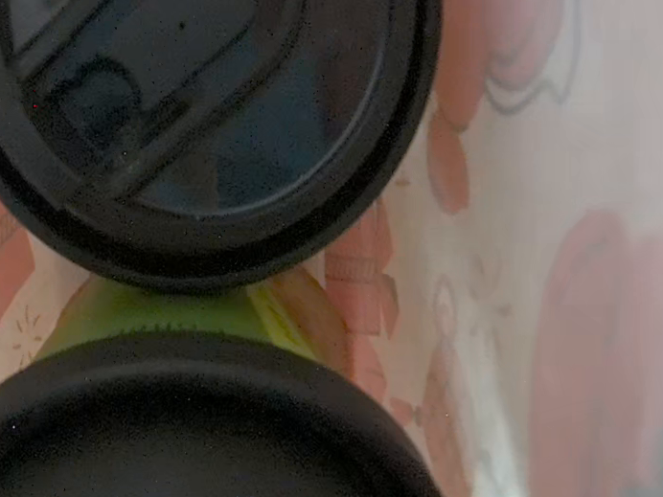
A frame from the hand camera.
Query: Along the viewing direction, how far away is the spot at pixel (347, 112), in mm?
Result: It's roughly 98 millimetres from the lens.
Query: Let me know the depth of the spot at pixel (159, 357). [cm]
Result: About 7.4 centimetres from the camera.
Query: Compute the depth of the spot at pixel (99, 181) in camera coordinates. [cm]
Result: About 9.2 centimetres from the camera.
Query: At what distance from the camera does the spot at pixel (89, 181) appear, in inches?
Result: 3.6 inches from the camera.
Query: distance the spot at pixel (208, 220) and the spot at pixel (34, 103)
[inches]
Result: Approximately 1.2 inches.
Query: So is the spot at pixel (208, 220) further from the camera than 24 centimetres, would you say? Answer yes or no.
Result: no
